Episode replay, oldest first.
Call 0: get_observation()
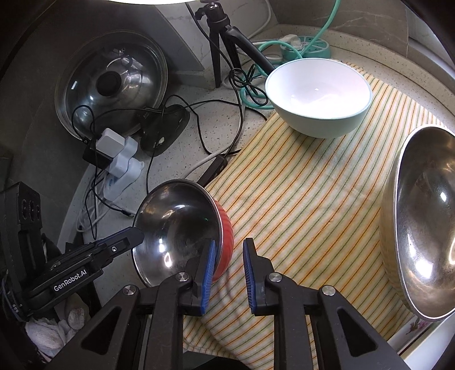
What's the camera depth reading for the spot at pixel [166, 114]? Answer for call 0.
0.349 metres.
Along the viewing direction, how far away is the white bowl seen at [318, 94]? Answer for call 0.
0.156 metres.
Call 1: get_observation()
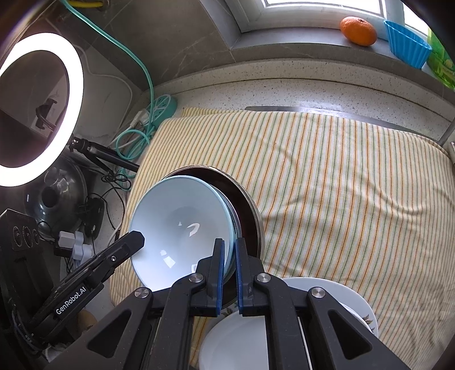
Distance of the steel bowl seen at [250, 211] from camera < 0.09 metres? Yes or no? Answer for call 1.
No.
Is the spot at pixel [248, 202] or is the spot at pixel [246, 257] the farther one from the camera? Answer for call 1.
The spot at pixel [248, 202].
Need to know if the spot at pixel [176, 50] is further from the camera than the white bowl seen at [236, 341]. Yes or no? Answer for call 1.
Yes.
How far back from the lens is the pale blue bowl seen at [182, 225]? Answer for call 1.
0.167 metres.
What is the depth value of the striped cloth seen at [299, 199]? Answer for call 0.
0.164 metres.
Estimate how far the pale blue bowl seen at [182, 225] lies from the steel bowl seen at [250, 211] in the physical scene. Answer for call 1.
0.070 metres.
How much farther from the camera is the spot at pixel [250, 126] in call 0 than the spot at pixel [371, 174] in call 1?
0.096 metres.
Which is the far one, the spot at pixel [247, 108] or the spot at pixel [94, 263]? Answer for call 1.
The spot at pixel [247, 108].
